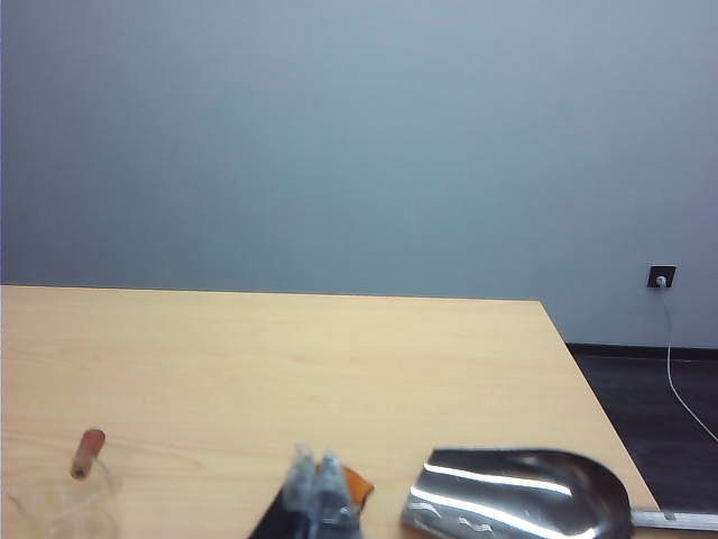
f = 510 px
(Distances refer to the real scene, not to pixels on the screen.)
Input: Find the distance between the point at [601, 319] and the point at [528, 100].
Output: 2.9 ft
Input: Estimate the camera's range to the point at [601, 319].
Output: 6.6 ft
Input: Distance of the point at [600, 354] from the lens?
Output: 6.7 ft
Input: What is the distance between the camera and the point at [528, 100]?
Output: 5.6 ft
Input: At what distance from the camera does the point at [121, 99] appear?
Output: 5.7 ft
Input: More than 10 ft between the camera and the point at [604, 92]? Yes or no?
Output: no
